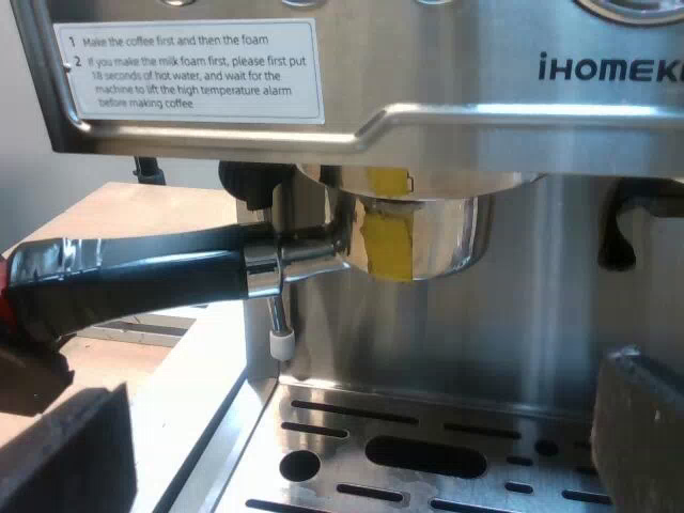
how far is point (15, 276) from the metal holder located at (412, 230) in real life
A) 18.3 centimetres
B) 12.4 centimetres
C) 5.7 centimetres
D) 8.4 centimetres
B) 12.4 centimetres
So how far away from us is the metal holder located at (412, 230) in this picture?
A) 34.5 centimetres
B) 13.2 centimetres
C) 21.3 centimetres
C) 21.3 centimetres
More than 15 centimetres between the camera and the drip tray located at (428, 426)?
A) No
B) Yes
B) Yes
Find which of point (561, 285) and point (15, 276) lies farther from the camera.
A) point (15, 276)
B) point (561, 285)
B) point (561, 285)
